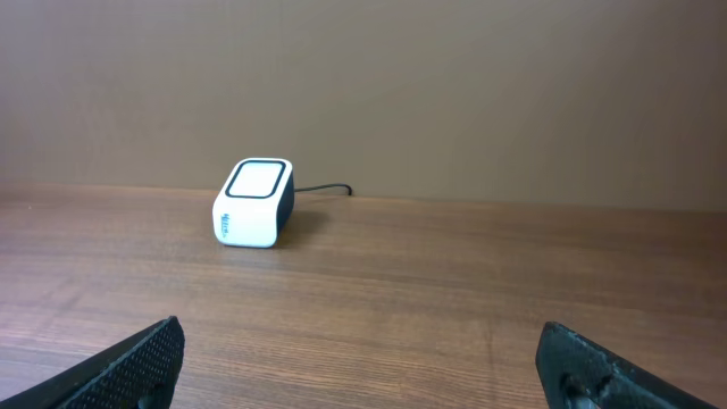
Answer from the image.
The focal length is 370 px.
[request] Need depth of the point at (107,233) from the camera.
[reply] The point at (107,233) lies at roughly 54.2 cm from the camera.
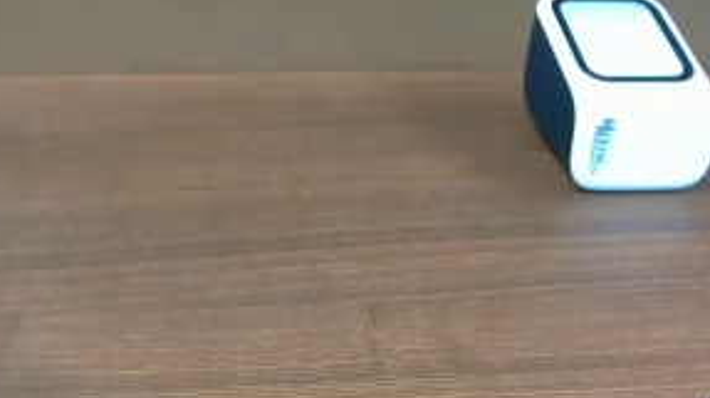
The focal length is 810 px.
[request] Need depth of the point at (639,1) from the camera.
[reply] The point at (639,1) lies at roughly 53.5 cm from the camera.
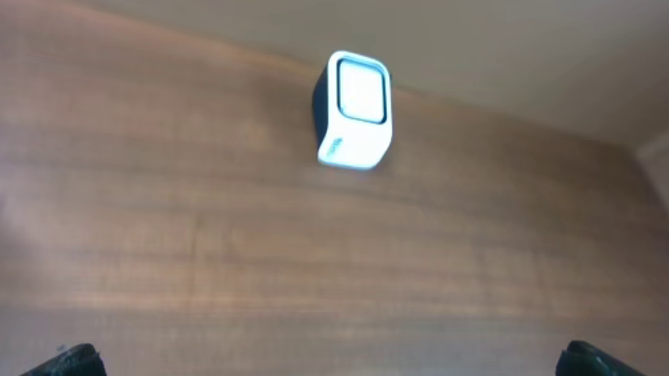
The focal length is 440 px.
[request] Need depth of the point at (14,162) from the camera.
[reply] The point at (14,162) lies at roughly 40.4 cm from the camera.
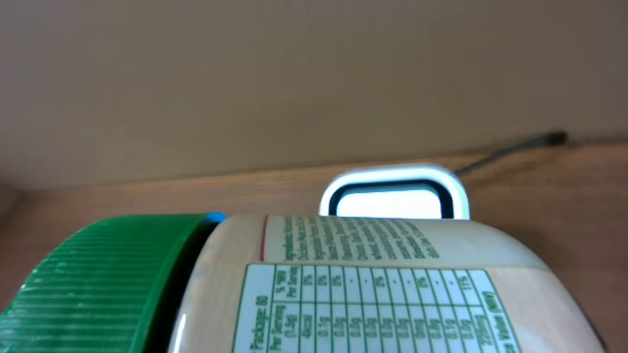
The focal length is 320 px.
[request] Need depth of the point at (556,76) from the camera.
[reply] The point at (556,76) lies at roughly 20.1 cm from the camera.
